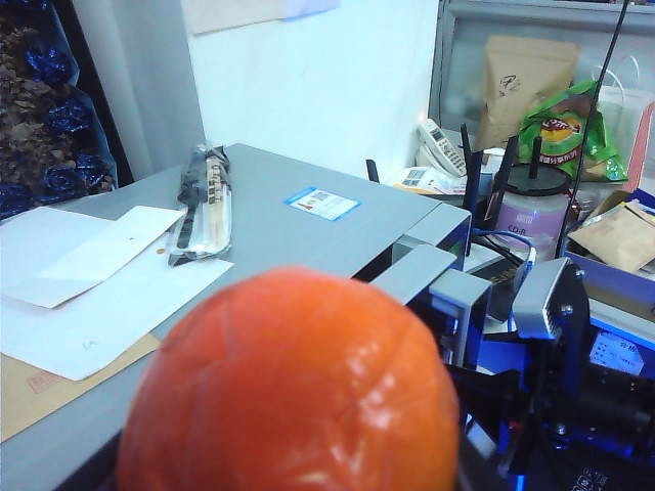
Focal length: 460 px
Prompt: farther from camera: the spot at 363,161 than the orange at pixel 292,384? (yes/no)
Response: yes

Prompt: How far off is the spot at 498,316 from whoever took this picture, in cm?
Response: 64.2 cm

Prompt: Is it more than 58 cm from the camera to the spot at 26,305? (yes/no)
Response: no

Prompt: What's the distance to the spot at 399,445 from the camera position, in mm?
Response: 78 mm

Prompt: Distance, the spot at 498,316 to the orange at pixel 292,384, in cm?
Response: 61.4 cm

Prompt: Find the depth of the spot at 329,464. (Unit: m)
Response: 0.073 m

